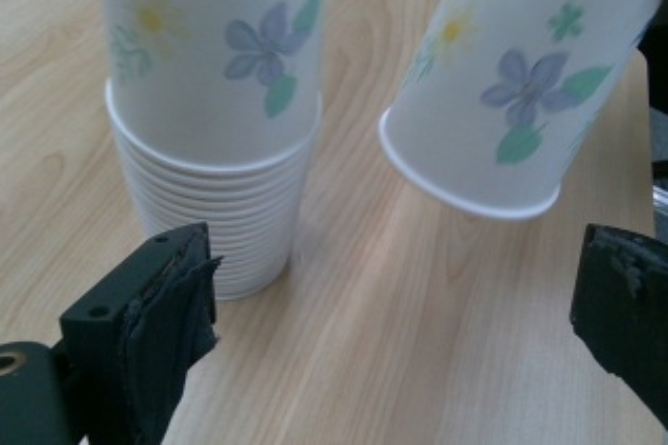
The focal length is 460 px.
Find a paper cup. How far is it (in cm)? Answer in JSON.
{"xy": [519, 62], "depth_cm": 10.8}
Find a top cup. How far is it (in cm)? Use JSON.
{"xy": [211, 47], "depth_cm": 11.3}
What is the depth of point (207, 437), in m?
0.19
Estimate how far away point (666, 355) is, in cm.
6.2
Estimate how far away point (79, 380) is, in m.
0.06
